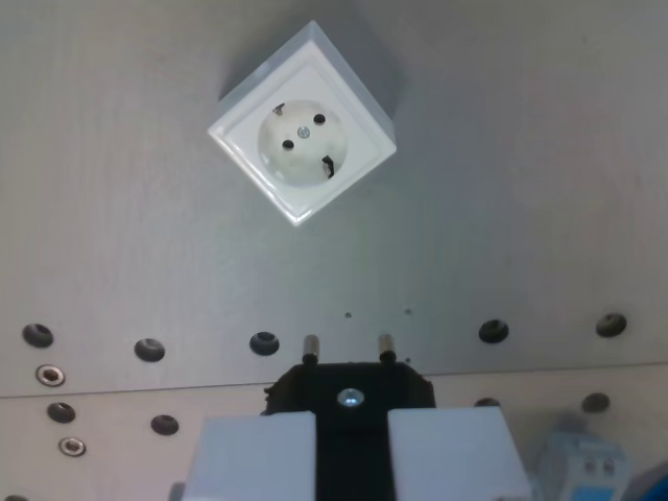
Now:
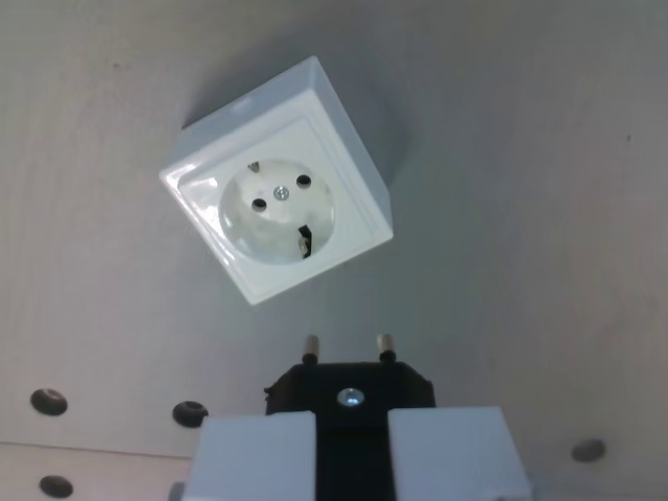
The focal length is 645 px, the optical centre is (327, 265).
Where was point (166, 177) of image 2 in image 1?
[213, 132]
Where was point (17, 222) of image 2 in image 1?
[103, 200]
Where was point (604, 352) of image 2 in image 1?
[605, 232]
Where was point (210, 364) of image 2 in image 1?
[273, 297]
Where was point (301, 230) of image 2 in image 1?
[324, 159]
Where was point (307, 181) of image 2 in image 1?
[322, 119]
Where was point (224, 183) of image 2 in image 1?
[258, 127]
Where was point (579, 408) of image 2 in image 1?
[594, 288]
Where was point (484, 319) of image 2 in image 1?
[495, 220]
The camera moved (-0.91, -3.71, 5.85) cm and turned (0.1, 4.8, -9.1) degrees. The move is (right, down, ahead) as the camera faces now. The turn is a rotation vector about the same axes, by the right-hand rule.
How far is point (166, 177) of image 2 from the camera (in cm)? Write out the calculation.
Match in image 1: (213, 132)
Lens distortion: small
Corrected for the turn = (213, 132) rotated by (-0.1, -4.8, 9.1) degrees = (180, 110)
Shift in y = 110 - 177 = -67 px
Pixels from centre = 110 - 265 = -155 px
Depth = (focal length × move down - pixels from centre × move ahead) / shift = (645 × (-3.71) - (-155) × 5.85) / (-67) = (-2392.95 - (-906.75)) / (-67) = -1486.2 / (-67) = 22.2 cm
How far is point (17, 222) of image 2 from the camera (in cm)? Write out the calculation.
Match in image 1: (103, 200)
Lens distortion: small
Corrected for the turn = (103, 200) rotated by (-0.1, -4.8, 9.1) degrees = (54, 159)
Shift in y = 159 - 222 = -63 px
Pixels from centre = 159 - 265 = -106 px
Depth = (focal length × move down - pixels from centre × move ahead) / shift = (645 × (-3.71) - (-106) × 5.85) / (-63) = (-2392.95 - (-620.1)) / (-63) = -1772.85 / (-63) = 28.1 cm
